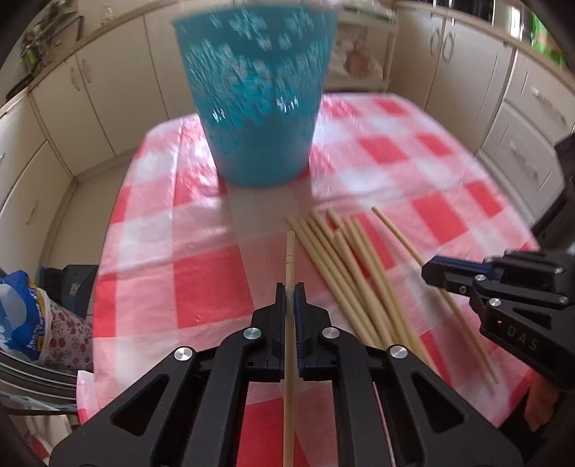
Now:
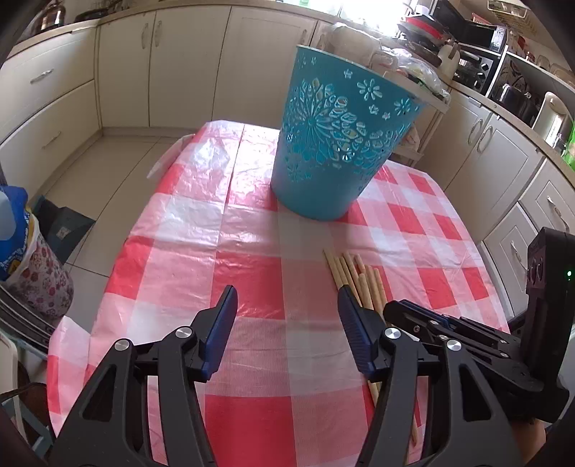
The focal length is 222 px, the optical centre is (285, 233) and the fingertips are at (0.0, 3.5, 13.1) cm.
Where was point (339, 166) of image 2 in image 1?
[260, 121]
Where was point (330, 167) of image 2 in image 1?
[252, 127]
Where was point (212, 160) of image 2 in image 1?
[155, 169]
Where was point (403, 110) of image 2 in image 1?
[303, 29]
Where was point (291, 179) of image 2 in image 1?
[225, 155]
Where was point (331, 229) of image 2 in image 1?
[292, 190]
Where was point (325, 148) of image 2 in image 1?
[236, 109]
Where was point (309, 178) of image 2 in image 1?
[240, 147]
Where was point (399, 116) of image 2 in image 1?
[304, 38]
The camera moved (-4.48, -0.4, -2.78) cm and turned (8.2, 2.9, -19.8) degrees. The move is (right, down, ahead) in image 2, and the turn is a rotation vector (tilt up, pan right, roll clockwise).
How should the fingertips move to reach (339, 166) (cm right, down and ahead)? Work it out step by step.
Match in image 1: (260, 121)
Lens distortion: small
Corrected for the turn = (260, 121) rotated by (-8.2, -2.9, 19.8) degrees = (283, 154)
Parallax in x = 283 - 339 = -56 px
Pixels from centre = 283 - 285 = -2 px
Depth = (focal length * move right - pixels from centre * move ahead) / parallax = (222 * (-4.48) - (-2) * (-2.78)) / (-56) = (-994.56 - 5.56) / (-56) = -1000.12 / (-56) = 17.9 cm
Right of the camera ≈ 4.5 cm
Down from the camera ≈ -5.7 cm
From the fingertips = (right, down, depth) - fingertips = (4.5, -5.7, 17.9) - (0.0, 3.5, 13.1) = (4.5, -9.2, 4.8) cm
If I closed now, would that point be between the fingertips? no
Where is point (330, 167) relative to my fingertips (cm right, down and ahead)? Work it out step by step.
Match in image 1: (252, 127)
Lens distortion: small
Corrected for the turn = (252, 127) rotated by (-8.2, -2.9, 19.8) degrees = (274, 156)
Parallax in x = 274 - 330 = -56 px
Pixels from centre = 274 - 285 = -11 px
Depth = (focal length * move right - pixels from centre * move ahead) / parallax = (222 * (-4.48) - (-11) * (-2.78)) / (-56) = (-994.56 - 30.58) / (-56) = -1025.14 / (-56) = 18.3 cm
Right of the camera ≈ 3.8 cm
Down from the camera ≈ -5.7 cm
From the fingertips = (right, down, depth) - fingertips = (3.8, -5.7, 18.3) - (0.0, 3.5, 13.1) = (3.8, -9.2, 5.2) cm
If I closed now, would that point be between the fingertips? no
